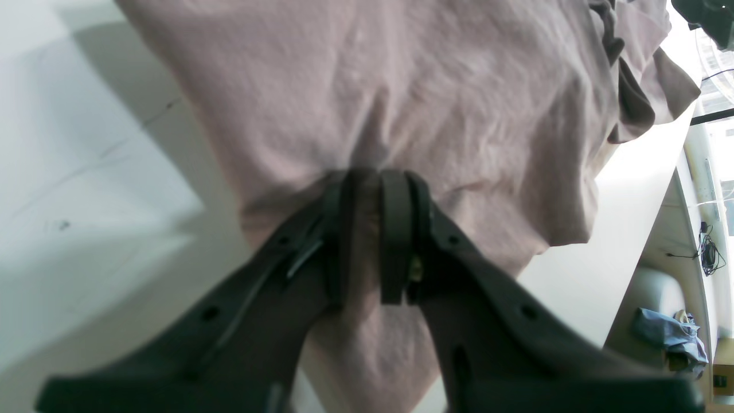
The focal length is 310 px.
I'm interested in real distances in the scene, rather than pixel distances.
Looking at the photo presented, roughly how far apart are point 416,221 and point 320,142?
0.154ft

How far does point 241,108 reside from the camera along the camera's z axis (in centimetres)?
9.8

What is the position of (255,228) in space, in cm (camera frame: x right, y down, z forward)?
(-4.0, 0.6, 10.6)

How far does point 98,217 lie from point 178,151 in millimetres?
29

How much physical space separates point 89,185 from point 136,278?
0.030m

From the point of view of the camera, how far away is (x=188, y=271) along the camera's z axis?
10.2 centimetres

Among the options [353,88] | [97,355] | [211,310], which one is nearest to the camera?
[211,310]

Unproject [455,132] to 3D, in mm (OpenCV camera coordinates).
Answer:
(38, -36, 144)

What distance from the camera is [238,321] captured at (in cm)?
5.8

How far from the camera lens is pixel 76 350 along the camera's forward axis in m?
0.087

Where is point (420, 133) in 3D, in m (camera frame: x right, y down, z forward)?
(0.021, -0.033, 0.136)

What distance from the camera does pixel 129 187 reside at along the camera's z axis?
0.313 ft

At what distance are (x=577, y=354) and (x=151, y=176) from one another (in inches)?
4.73

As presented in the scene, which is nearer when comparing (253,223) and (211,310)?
(211,310)

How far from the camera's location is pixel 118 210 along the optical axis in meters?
0.094

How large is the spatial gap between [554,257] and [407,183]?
6.97 inches

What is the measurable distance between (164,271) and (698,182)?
1815 mm

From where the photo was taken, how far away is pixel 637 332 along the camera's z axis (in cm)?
119.9

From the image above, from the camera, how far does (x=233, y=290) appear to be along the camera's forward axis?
0.216 feet

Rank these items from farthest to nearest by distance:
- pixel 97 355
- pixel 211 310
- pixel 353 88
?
pixel 353 88
pixel 97 355
pixel 211 310

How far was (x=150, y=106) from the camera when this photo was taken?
0.098 metres

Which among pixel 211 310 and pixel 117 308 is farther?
pixel 117 308
